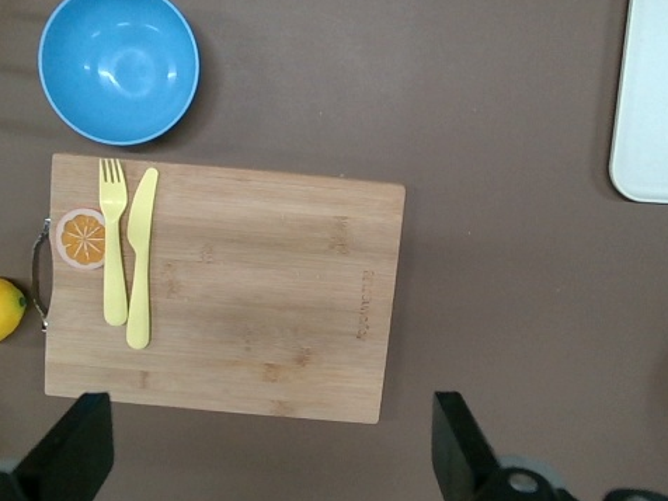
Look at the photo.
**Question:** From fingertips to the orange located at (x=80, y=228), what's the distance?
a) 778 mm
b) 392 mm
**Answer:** b

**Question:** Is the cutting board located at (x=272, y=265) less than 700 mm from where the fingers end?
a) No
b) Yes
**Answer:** b

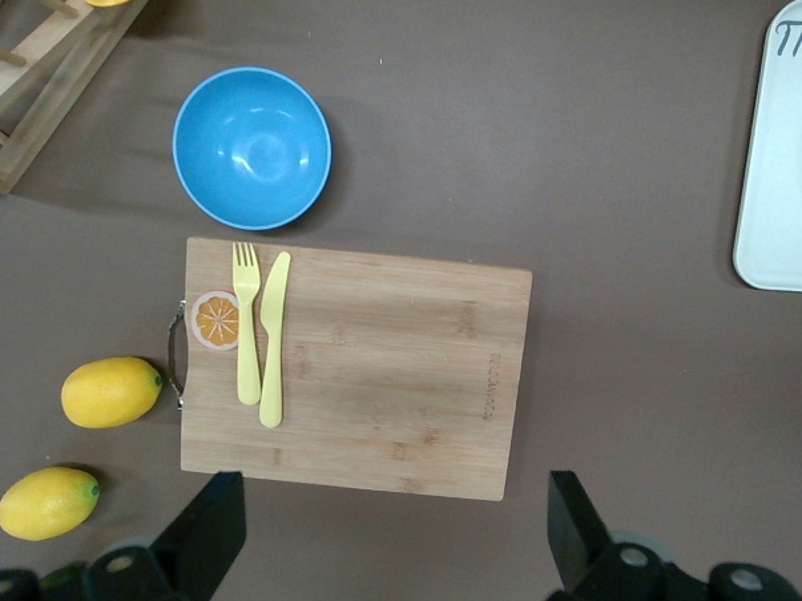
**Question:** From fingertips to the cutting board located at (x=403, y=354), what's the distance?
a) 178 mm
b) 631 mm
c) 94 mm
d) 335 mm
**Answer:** d

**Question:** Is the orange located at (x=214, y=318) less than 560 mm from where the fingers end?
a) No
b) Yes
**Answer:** b

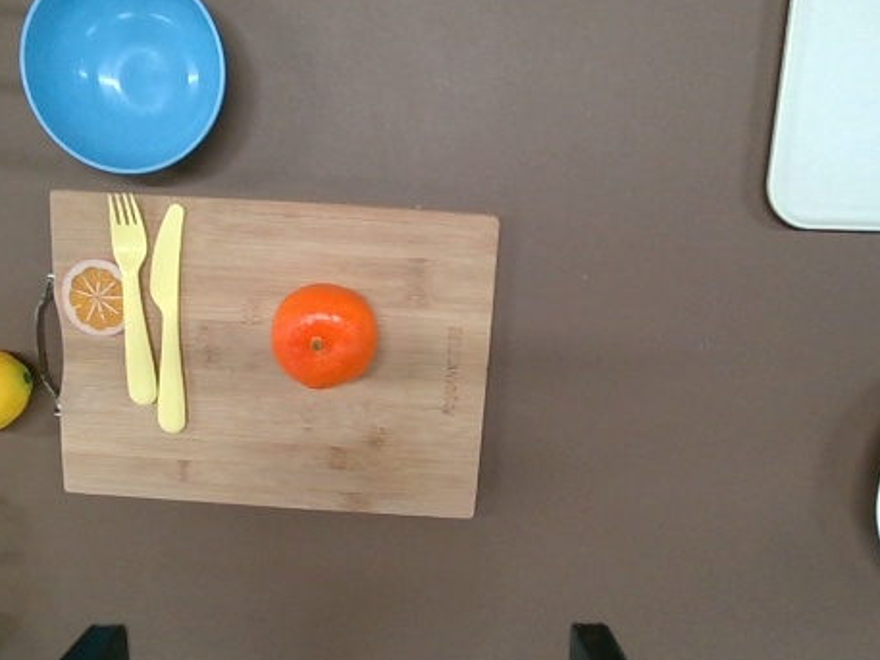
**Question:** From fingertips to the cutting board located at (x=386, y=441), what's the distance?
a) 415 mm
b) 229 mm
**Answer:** a

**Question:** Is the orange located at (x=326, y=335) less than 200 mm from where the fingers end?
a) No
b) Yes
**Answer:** a

